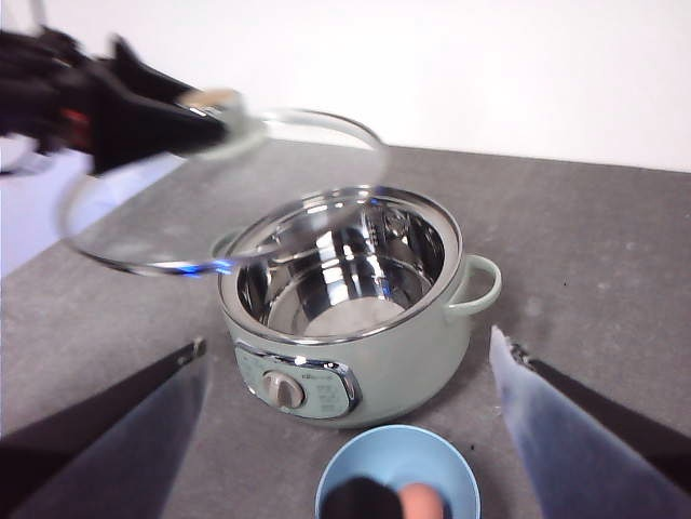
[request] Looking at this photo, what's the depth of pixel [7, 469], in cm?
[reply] 6.2 cm
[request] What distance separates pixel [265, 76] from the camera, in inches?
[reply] 37.9 in
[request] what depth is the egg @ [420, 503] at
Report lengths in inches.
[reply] 14.5 in
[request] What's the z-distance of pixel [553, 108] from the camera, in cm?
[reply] 73.5 cm
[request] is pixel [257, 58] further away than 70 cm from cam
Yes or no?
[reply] Yes
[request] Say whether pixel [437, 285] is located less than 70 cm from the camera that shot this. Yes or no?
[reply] Yes
